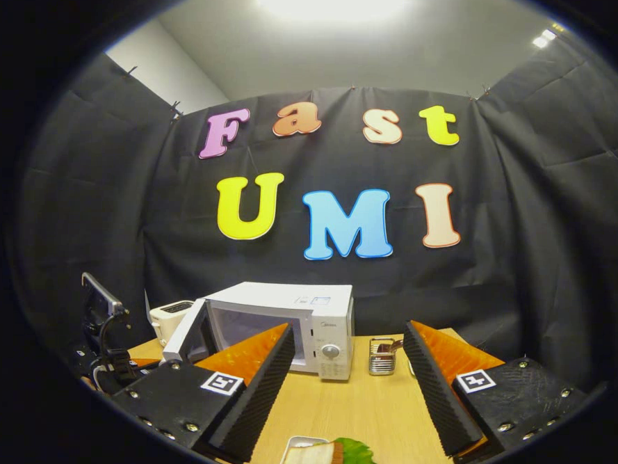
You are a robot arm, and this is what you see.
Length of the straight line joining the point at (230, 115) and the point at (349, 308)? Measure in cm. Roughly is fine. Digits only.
121
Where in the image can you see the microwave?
(312, 319)
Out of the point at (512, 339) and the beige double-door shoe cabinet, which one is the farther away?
No beige double-door shoe cabinet visible.
